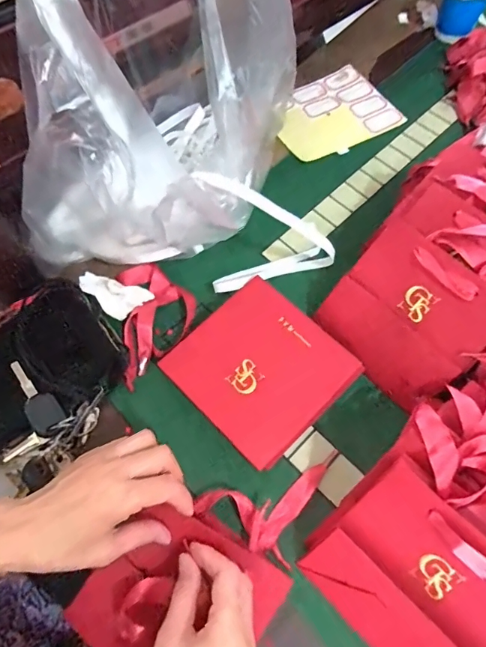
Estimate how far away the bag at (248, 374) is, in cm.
42.1
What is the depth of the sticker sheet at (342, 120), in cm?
59.8
